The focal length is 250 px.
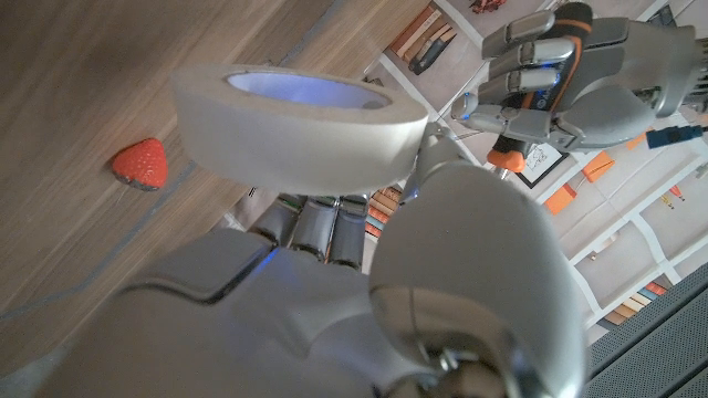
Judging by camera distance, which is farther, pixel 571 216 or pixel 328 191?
pixel 571 216

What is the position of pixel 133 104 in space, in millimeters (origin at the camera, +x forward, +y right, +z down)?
(210, -192, -82)

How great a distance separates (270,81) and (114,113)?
0.558ft

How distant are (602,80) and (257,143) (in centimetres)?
27.5

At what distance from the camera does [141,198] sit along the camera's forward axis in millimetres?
314

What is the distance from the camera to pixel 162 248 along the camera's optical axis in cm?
48.2

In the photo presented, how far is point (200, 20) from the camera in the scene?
0.199 m

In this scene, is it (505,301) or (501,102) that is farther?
(501,102)

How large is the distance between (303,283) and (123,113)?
25.3 centimetres

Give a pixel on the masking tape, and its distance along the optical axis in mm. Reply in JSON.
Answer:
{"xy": [300, 123], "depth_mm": 74}

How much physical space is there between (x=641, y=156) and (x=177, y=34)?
0.847 m

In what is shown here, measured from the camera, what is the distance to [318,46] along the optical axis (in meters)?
0.354

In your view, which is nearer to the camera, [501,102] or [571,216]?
[501,102]

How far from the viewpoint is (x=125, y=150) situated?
23.7cm

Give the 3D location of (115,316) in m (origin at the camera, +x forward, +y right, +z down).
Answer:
(0.051, -0.051, 0.021)

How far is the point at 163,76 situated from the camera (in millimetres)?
212

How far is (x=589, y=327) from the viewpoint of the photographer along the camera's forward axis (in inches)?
24.15

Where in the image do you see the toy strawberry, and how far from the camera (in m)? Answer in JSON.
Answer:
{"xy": [139, 165], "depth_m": 0.234}

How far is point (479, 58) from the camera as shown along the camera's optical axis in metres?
0.550
